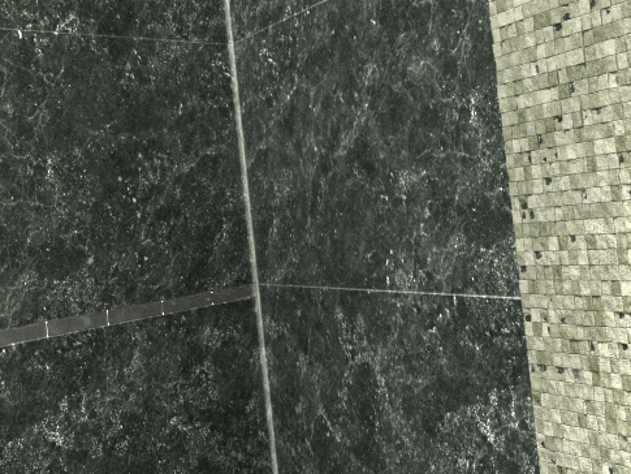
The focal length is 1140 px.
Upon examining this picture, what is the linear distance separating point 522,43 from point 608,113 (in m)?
0.20

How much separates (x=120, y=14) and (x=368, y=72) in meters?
0.61

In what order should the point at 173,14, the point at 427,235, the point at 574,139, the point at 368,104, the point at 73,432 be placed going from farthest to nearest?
the point at 173,14, the point at 73,432, the point at 368,104, the point at 427,235, the point at 574,139

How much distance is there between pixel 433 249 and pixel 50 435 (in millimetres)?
812

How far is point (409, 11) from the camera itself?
1864mm

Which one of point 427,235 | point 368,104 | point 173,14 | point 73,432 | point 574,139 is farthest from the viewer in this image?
point 173,14

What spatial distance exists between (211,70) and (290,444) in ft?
2.78

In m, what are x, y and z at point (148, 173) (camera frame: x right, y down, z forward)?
(-0.34, -0.13, 2.37)

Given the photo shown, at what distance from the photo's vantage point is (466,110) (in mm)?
1742

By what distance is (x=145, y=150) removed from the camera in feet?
7.76

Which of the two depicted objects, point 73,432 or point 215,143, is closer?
point 73,432

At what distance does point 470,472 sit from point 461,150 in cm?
52

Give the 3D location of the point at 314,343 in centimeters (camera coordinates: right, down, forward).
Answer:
(0, 22, 235)

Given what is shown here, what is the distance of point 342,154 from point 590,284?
2.42 ft

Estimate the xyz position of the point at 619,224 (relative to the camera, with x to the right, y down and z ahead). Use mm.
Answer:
(390, -16, 1443)

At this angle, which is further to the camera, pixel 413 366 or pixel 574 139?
pixel 413 366

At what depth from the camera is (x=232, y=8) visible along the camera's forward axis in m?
2.57

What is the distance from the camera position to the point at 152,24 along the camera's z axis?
2403mm

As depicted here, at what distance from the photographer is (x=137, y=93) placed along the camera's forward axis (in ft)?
7.73

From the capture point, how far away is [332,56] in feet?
7.01

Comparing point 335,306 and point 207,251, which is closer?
point 335,306

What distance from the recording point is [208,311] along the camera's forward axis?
8.15 ft

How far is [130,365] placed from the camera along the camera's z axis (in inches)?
90.6
